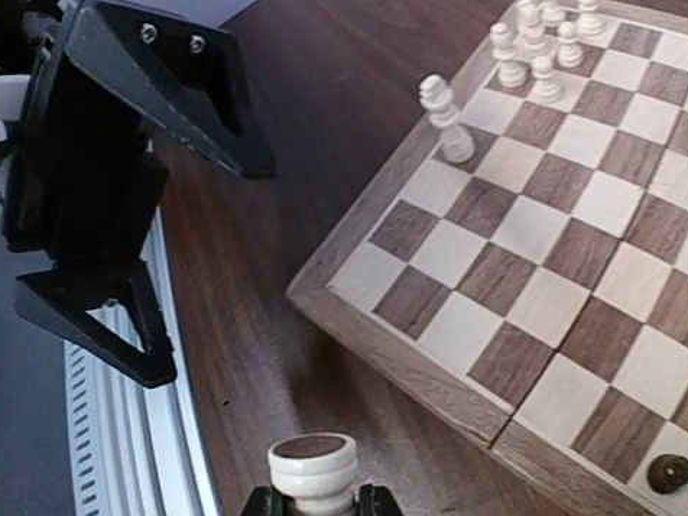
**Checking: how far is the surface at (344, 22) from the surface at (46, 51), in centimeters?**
35.0 cm.

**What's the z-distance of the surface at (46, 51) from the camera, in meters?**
0.136 m.

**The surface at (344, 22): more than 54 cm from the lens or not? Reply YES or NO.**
NO.

